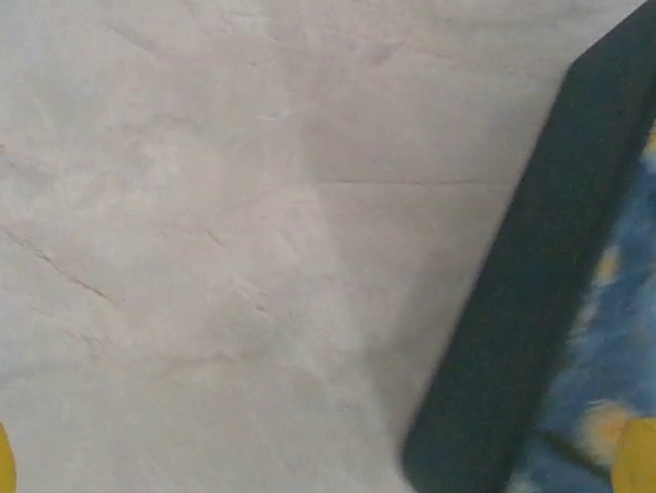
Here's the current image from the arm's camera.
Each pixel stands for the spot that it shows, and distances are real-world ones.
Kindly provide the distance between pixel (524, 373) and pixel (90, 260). 0.135 m
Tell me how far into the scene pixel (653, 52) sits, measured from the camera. 0.149 m
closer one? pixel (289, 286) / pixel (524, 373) pixel (524, 373)
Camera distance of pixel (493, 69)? 0.218 m
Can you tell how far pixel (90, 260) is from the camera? 0.192 m
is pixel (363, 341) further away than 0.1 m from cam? yes
